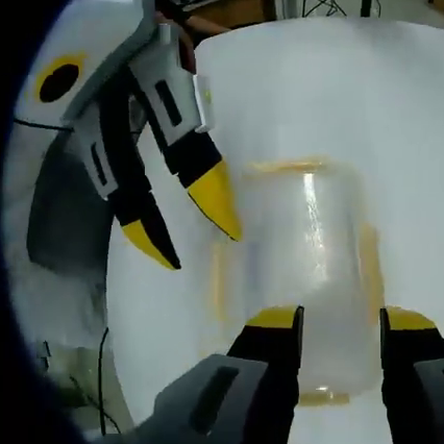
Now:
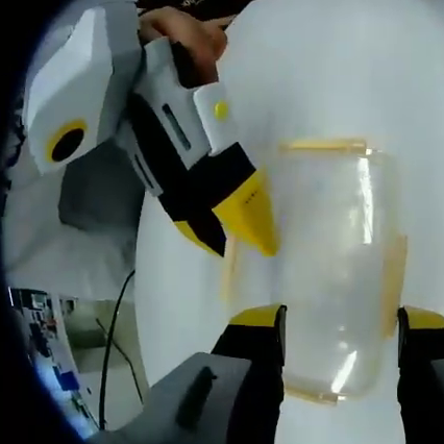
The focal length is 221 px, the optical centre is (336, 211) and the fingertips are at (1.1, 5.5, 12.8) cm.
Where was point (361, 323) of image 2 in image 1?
[347, 328]
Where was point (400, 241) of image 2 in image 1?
[371, 244]
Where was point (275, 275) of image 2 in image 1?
[260, 290]
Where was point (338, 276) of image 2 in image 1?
[319, 284]
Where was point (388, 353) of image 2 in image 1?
[374, 352]
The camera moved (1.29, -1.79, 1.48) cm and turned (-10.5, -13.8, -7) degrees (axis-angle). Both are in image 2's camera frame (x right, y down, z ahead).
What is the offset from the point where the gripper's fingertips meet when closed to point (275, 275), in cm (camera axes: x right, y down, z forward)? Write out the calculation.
In image 1: (260, 290)
Lens distortion: too large to triangulate
Depth by eye ≈ 20.5 cm
Right of the camera ≈ -6.0 cm
Down from the camera ≈ 6.3 cm
From the fingertips = (right, down, depth) - fingertips = (-6.0, 6.3, 20.5) - (1.1, 5.5, 12.8) = (-7.1, 0.8, 7.7) cm
If I closed now, would that point be between the fingertips? no
